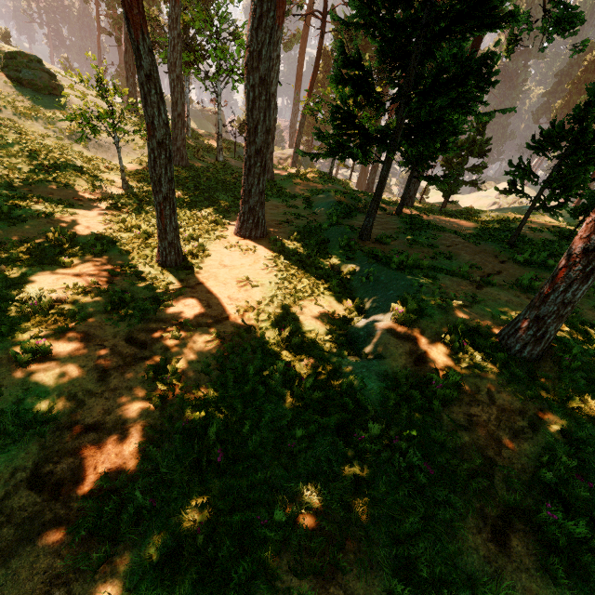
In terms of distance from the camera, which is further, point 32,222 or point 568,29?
point 568,29

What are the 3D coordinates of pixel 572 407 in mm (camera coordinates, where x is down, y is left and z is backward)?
(2024, -5046, -5465)

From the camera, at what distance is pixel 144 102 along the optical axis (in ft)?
23.8

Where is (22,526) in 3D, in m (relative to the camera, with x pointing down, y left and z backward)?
(2.80, 3.36, -3.64)

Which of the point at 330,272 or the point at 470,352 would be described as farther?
the point at 330,272

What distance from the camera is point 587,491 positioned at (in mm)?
4289

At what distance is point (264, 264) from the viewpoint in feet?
33.9

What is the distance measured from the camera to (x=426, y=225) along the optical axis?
1616cm

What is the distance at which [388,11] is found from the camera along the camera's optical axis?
9461 mm

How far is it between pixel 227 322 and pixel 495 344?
6161 millimetres

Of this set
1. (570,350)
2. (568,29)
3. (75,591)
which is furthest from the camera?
(568,29)

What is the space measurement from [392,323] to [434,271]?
152 inches

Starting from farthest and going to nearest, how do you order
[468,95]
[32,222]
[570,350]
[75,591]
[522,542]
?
1. [32,222]
2. [468,95]
3. [570,350]
4. [522,542]
5. [75,591]

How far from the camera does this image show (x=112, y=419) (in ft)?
16.3

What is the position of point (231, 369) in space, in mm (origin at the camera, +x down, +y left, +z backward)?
(1483, 1369, -6125)

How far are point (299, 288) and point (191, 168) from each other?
1781cm

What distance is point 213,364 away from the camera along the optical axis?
617 cm

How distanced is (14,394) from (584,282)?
398 inches

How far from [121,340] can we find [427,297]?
24.7 feet

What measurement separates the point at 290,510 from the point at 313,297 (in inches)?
226

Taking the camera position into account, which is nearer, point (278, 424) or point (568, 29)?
point (278, 424)

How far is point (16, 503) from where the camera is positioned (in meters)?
3.85

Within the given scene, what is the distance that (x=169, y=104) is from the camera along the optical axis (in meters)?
68.9
